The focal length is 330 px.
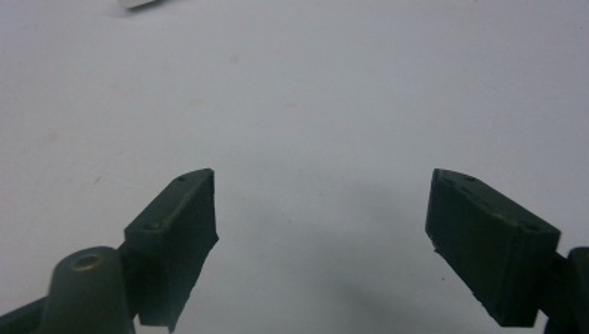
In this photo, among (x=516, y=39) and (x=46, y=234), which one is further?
(x=516, y=39)

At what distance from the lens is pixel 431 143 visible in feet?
0.548

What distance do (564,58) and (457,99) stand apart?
73 mm

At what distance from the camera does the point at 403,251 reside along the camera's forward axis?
0.139m

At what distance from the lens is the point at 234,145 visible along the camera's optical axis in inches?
6.97

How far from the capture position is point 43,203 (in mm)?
167

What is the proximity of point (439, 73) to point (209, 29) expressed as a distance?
16.0 centimetres

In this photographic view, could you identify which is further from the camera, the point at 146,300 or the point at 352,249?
the point at 352,249

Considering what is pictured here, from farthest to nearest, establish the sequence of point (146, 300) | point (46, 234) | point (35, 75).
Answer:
point (35, 75) > point (46, 234) > point (146, 300)

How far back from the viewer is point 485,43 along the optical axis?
0.667 ft

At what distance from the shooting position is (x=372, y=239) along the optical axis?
14.3 centimetres

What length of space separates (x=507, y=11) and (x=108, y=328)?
0.899ft

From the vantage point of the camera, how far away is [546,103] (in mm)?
175

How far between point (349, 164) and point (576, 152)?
0.110 meters

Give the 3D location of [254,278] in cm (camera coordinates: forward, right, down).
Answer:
(13.9, -1.7, 4.8)

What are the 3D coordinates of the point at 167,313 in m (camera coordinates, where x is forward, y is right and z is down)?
(0.069, -0.027, 0.031)

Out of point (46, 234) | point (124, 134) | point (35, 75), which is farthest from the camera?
point (35, 75)

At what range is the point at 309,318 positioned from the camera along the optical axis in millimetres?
128

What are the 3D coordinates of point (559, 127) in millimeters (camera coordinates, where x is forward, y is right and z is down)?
(166, 136, -20)

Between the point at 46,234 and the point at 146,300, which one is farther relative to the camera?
the point at 46,234

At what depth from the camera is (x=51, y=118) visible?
0.201 meters

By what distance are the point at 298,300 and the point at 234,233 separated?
4.2cm

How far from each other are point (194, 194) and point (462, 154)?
136 millimetres
